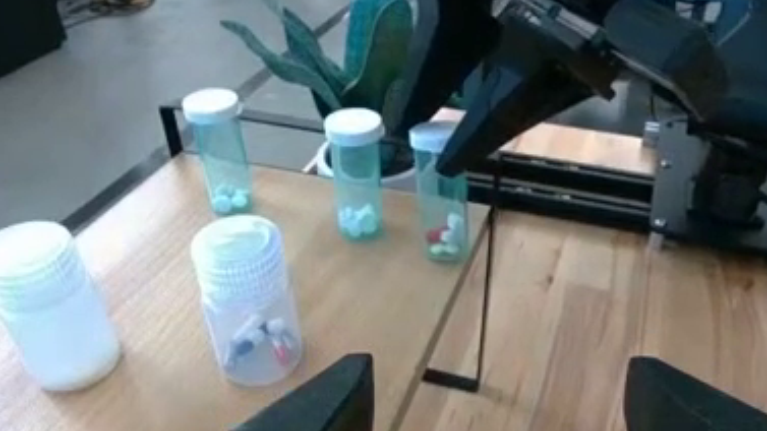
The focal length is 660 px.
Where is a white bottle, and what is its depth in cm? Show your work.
Pixel: (45, 305)
Edges: (11, 226), (90, 385)
Size in pixels = sqrt((90 - 11)^2 + (385 - 226)^2) = 178 px
Actual size ≈ 6.6 cm
Depth = focal length * actual size / size in pixels = 660 * 6.6 / 178 = 24.5 cm
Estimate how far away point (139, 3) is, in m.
3.637
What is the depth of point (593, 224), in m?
0.608
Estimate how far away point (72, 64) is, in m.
3.031
